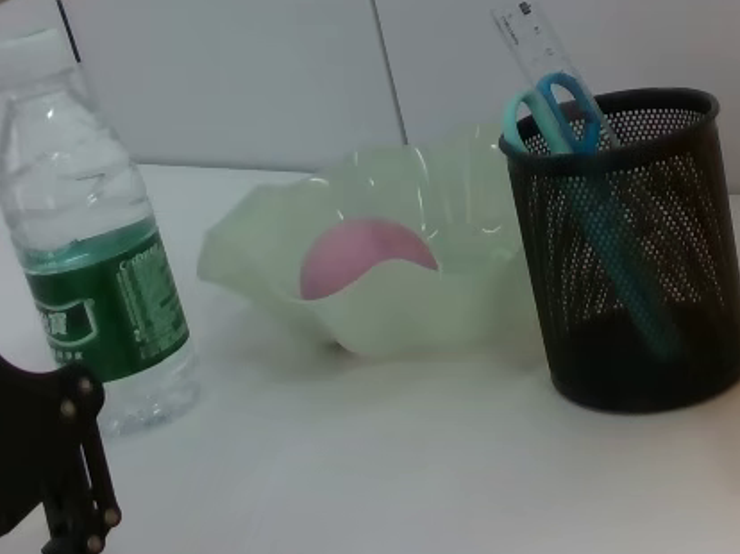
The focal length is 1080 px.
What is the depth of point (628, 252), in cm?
39.4
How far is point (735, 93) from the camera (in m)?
0.588
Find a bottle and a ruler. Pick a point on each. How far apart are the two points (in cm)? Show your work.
Bottle: at (95, 233), depth ≈ 46.3 cm
Ruler: at (531, 40), depth ≈ 44.4 cm
Difference in the image plane ≈ 20.1 cm
Depth difference = 46.3 − 44.4 = 1.9 cm
Straight-line distance = √(difference in the image plane² + depth difference²) = √(20.1² + 1.9²) = 20.2 cm
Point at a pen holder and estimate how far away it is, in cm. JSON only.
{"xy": [628, 247], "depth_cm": 39.4}
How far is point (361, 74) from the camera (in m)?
0.771
